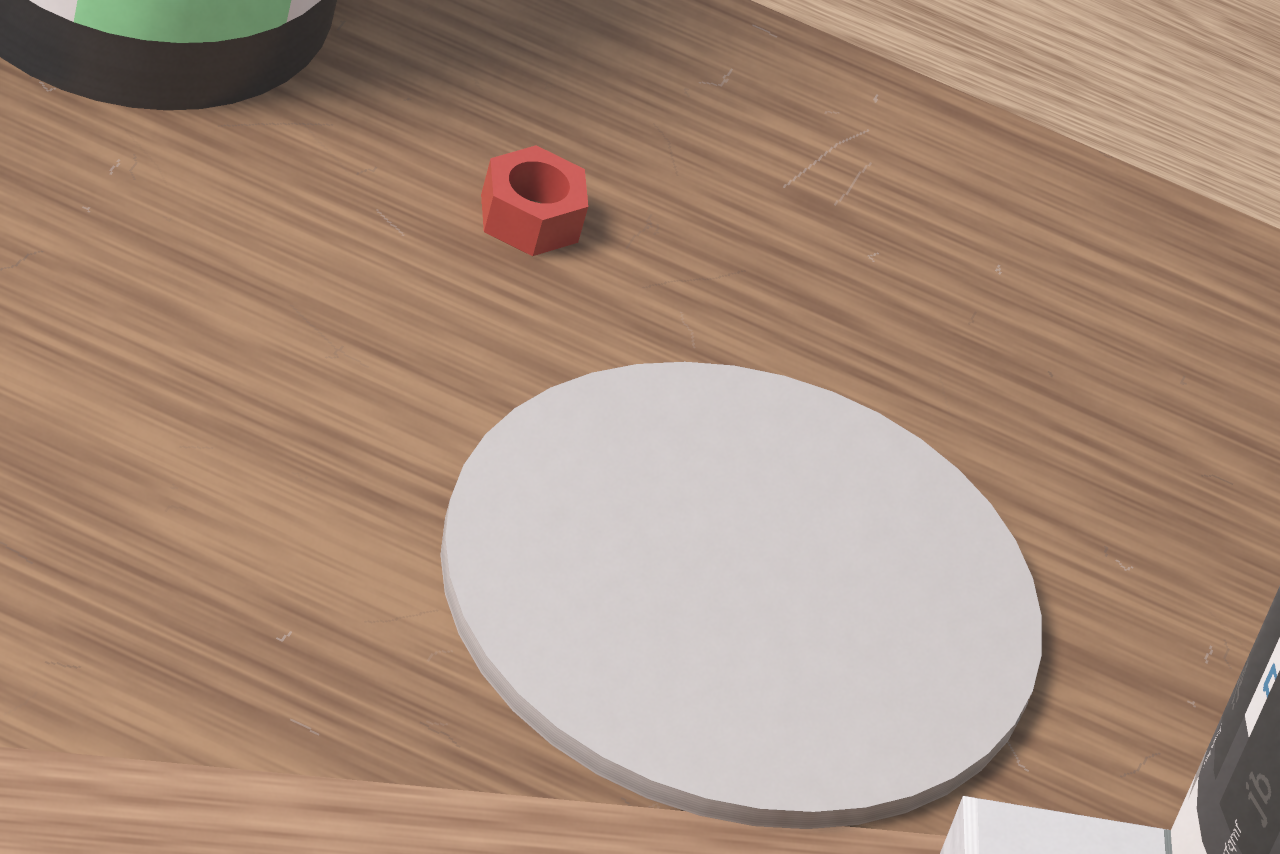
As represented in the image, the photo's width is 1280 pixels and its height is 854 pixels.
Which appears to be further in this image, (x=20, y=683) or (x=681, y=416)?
(x=681, y=416)

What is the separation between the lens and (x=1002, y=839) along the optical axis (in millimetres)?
629

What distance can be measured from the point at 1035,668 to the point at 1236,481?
0.218ft

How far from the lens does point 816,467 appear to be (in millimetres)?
784

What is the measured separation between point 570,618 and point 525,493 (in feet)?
0.087

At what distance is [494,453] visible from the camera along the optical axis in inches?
30.34

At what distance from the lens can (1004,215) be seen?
846 mm

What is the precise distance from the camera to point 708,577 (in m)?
0.761

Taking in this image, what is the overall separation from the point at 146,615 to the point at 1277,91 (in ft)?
4.400

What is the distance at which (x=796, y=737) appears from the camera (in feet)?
2.432

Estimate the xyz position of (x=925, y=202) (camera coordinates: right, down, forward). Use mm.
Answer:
(49, -39, 844)

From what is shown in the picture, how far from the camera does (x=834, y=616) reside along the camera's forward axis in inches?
29.97

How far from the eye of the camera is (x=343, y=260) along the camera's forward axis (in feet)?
2.629

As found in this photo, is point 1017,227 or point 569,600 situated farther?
point 1017,227

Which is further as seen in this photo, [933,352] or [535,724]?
[933,352]

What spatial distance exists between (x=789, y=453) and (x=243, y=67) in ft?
0.378

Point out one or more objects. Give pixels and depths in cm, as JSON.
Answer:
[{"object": "nut", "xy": [541, 186], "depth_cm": 82.0}]

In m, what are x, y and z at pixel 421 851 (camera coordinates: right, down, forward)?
(-0.032, 0.062, 0.714)
